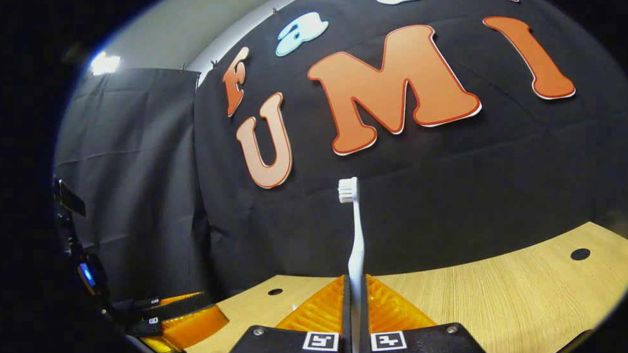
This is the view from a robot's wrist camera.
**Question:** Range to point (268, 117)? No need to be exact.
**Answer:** 26 inches

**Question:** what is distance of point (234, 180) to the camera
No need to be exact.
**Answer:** 32 inches

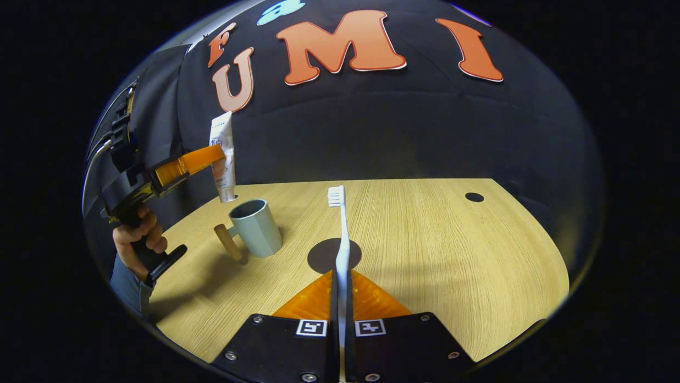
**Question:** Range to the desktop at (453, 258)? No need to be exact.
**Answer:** 9 inches

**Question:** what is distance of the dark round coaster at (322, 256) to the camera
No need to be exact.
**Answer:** 11 inches

